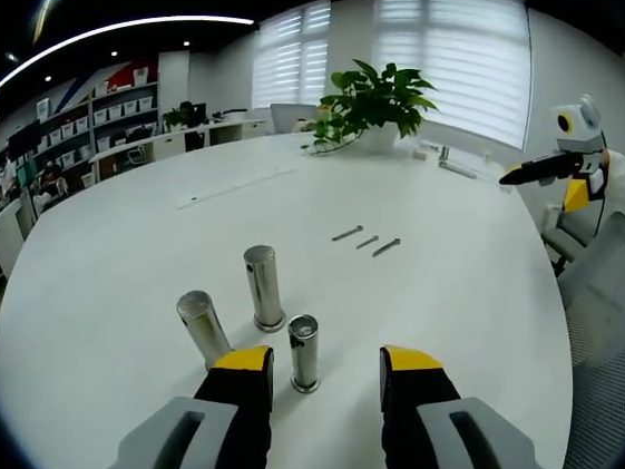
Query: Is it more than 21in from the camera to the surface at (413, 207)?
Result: No.
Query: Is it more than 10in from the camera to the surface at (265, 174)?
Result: Yes.
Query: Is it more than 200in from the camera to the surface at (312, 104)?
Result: No.
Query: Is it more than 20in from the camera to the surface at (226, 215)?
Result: No.
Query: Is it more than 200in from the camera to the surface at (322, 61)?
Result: No.
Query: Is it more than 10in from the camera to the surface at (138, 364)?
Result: No.
